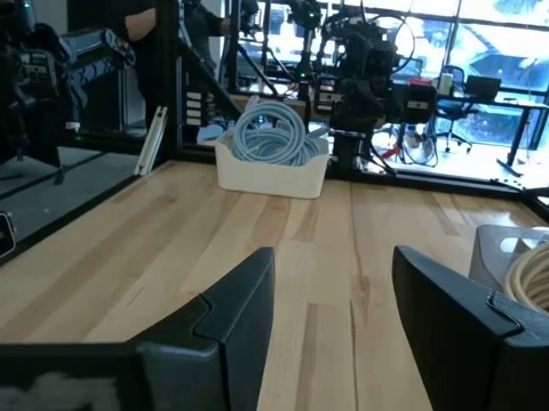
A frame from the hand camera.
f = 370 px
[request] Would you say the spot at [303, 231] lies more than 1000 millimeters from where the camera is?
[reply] nope
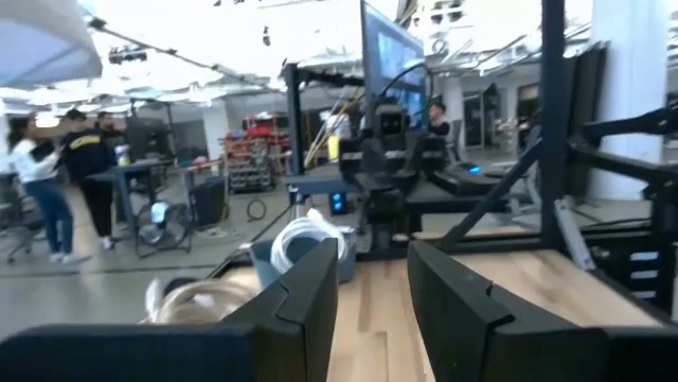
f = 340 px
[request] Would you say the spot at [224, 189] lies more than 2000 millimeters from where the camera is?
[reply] yep
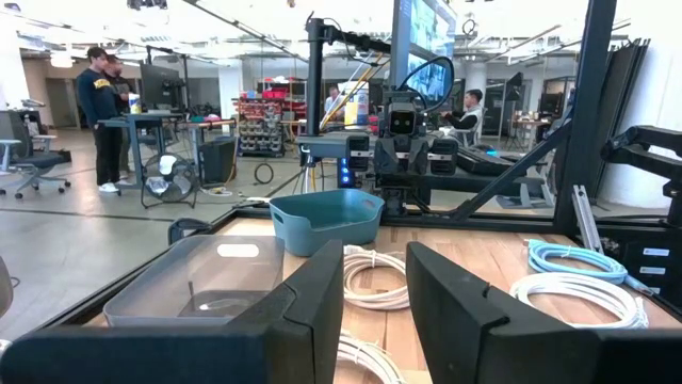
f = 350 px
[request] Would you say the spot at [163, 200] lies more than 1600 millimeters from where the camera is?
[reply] yep
